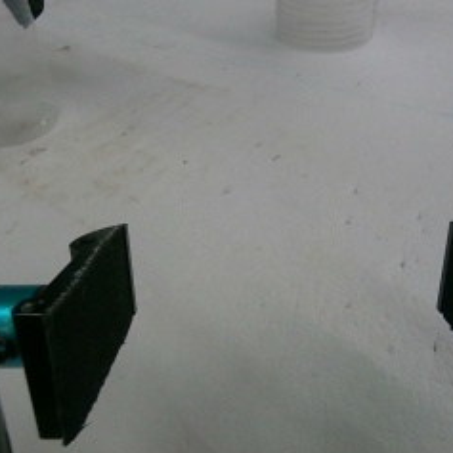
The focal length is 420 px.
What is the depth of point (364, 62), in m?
0.266
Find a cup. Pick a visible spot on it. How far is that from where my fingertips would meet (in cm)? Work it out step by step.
Where the fingertips would meet: pixel (275, 253), depth ≈ 11.2 cm
Cup: pixel (320, 23), depth ≈ 26.9 cm
Ahead = object depth − fingertip depth = 26.9 − 11.2 = 15.7 cm
Right of the fingertips ≈ 4.2 cm
Down from the fingertips ≈ -14.0 cm
Total distance = √(ahead² + right² + down²) = √(15.7² + 4.2² + (-14.0)²) = 21.5 cm
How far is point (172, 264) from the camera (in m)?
0.157
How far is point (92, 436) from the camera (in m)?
0.114
